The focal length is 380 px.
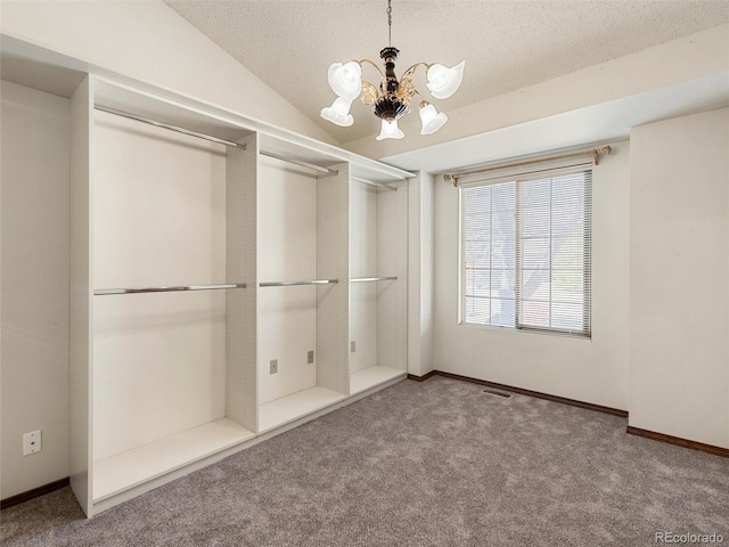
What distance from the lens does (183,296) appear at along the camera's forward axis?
261 cm

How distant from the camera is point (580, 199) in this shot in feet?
11.1

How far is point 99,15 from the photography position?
2.18m

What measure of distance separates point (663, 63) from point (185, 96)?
107 inches

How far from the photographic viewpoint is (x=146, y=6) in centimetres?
238

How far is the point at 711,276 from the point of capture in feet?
8.29

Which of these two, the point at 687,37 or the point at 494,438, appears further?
the point at 494,438

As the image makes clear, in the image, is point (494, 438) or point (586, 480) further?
point (494, 438)

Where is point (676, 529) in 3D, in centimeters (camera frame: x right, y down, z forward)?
(147, 121, 179)

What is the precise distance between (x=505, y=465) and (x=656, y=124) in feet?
8.47

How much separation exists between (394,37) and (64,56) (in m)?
1.86

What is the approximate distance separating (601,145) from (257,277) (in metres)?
3.02

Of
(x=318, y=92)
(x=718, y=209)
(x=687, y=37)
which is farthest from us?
(x=318, y=92)

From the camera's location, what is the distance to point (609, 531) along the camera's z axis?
5.81 ft

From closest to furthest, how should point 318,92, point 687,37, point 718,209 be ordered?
point 687,37
point 718,209
point 318,92

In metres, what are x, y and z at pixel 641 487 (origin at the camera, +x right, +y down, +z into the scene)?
(1.56, 1.20, 2.12)

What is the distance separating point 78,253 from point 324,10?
2.05m

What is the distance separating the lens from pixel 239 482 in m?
2.17

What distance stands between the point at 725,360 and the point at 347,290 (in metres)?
2.68

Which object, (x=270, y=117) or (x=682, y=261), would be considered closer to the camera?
(x=682, y=261)

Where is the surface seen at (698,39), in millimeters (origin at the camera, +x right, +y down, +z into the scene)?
(1845, -1292, 2088)

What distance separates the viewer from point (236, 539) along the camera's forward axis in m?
1.72

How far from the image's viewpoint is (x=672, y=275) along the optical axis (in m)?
2.64
